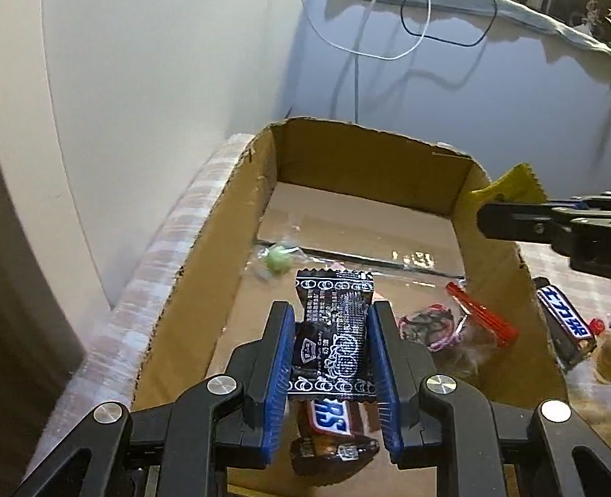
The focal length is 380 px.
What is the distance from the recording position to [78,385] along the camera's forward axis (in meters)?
0.171

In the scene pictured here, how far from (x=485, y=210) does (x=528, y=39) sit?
2.034 feet

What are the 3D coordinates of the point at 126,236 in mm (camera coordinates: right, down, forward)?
(-117, -6, 230)

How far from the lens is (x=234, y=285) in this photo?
226 millimetres

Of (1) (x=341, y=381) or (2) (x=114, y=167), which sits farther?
(2) (x=114, y=167)

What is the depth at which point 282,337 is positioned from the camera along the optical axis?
104 millimetres

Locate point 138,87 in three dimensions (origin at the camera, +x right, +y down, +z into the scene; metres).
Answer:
(-0.100, -0.092, 0.195)

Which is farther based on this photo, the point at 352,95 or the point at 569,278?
the point at 352,95

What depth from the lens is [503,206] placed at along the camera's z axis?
0.164 metres

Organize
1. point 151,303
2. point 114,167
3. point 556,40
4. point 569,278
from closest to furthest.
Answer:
point 114,167 < point 151,303 < point 569,278 < point 556,40

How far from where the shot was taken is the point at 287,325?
0.111 m

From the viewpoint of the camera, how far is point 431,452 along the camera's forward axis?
2.70 inches

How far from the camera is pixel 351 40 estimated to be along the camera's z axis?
0.633m

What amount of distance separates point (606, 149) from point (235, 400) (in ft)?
3.033

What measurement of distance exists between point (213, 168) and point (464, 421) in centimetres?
31.2

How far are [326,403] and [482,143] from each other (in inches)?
28.24

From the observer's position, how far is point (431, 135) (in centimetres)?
72.9

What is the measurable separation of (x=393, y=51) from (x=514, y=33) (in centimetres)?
24.2

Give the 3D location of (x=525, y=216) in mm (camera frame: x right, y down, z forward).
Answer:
(100, -13, 153)

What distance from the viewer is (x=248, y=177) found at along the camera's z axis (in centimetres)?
24.5

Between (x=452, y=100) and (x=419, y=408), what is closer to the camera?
(x=419, y=408)

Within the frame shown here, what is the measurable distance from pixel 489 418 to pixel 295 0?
1.948 ft

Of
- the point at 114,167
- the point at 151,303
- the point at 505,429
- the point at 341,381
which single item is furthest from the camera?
the point at 151,303
